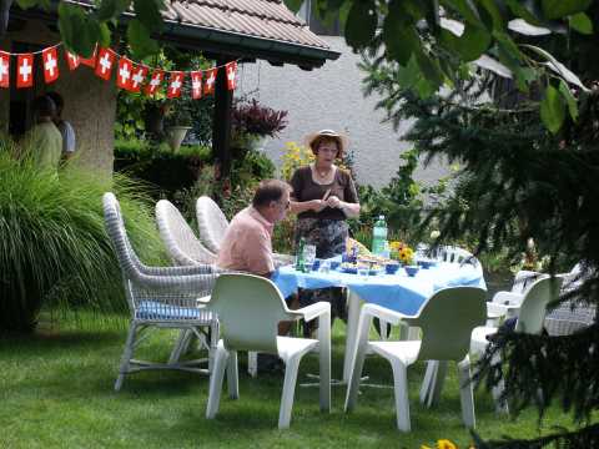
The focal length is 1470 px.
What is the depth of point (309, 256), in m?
9.154
